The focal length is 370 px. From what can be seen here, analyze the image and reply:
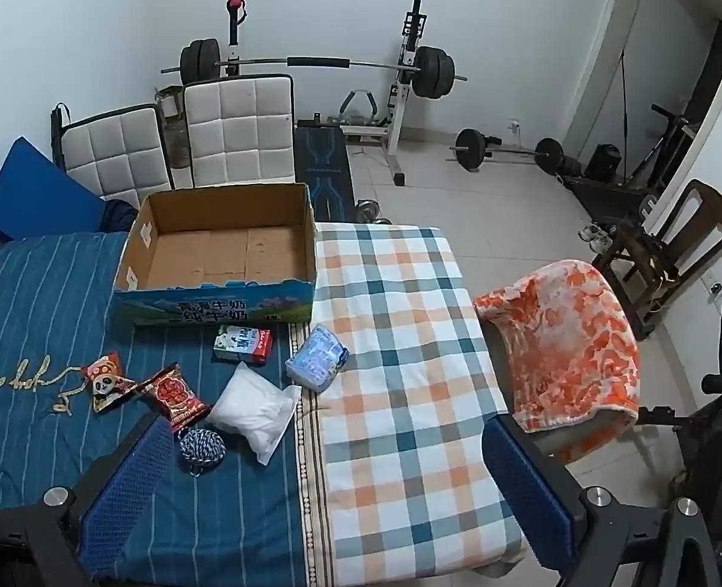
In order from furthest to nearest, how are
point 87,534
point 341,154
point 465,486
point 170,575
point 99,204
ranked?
point 341,154 → point 99,204 → point 465,486 → point 170,575 → point 87,534

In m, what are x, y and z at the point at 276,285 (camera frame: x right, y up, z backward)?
(-0.126, 0.013, -0.548)

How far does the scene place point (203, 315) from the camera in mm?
580

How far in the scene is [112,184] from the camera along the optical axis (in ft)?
3.417

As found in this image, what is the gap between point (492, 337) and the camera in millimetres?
915

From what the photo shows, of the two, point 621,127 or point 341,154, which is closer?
point 341,154

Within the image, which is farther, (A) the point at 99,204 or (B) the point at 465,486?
(A) the point at 99,204

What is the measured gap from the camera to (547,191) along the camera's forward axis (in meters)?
2.475

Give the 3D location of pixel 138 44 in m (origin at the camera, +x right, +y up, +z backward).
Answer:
(-1.108, 1.323, -1.337)

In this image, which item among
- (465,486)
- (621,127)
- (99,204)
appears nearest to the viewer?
(465,486)

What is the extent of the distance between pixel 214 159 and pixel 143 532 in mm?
1250

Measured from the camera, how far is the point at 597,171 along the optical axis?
8.836 ft

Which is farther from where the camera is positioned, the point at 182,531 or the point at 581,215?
the point at 581,215

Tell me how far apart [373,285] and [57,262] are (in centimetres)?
70.0

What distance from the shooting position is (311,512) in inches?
17.66

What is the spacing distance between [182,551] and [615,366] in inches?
30.79

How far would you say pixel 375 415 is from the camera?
1.826 ft

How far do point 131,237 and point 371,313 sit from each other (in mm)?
468

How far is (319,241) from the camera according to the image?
0.765m

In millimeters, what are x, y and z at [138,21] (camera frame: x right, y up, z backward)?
(-1097, 1439, -1263)

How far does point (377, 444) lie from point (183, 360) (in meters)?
0.344

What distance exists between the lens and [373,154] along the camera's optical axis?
7.726ft

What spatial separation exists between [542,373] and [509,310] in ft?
0.575
